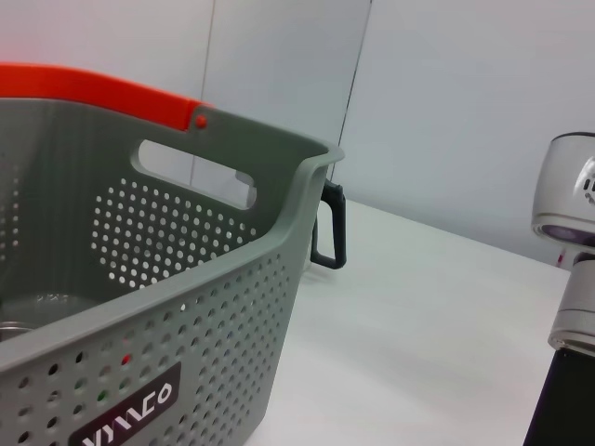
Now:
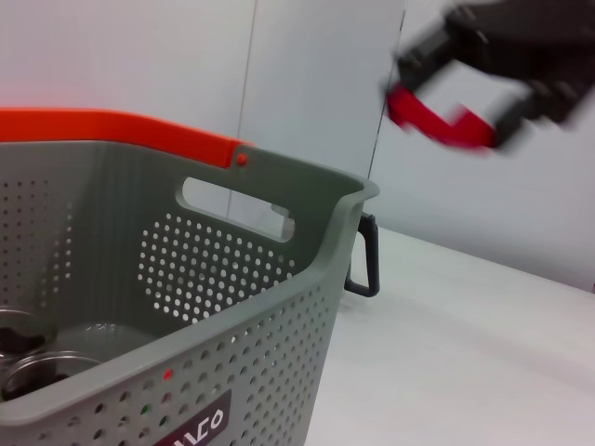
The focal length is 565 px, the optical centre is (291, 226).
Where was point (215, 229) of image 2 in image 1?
[173, 195]
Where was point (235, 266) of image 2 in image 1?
[194, 234]
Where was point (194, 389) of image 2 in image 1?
[138, 361]
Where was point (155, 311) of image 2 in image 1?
[110, 281]
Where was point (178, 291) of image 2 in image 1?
[135, 260]
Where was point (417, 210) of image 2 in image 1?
[386, 183]
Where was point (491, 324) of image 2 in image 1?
[456, 296]
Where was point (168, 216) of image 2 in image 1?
[123, 181]
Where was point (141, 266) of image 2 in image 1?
[95, 234]
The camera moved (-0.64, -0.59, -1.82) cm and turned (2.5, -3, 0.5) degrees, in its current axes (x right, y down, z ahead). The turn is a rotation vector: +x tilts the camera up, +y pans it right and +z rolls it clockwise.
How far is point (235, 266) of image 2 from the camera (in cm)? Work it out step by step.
Match in image 1: (194, 234)
Lens distortion: small
Without the rotation = (194, 234) rotated by (-2.5, 3, -0.5) degrees = (224, 259)
Parallax in x = 224 - 235 = -11 px
Pixels from centre = 224 - 291 = -67 px
Depth = (focal length × move right - pixels from centre × move ahead) / parallax = (565 × (-0.64) - (-67) × (-1.82)) / (-11) = (-361.6 - 121.94) / (-11) = -483.54 / (-11) = 44.0 cm
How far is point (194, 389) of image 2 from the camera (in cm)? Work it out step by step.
Match in image 1: (138, 361)
Lens distortion: small
Without the rotation = (138, 361) rotated by (-2.5, 3, -0.5) degrees = (169, 387)
Parallax in x = 169 - 194 = -25 px
Pixels from centre = 169 - 291 = -122 px
Depth = (focal length × move right - pixels from centre × move ahead) / parallax = (565 × (-0.64) - (-122) × (-1.82)) / (-25) = (-361.6 - 222.04) / (-25) = -583.64 / (-25) = 23.3 cm
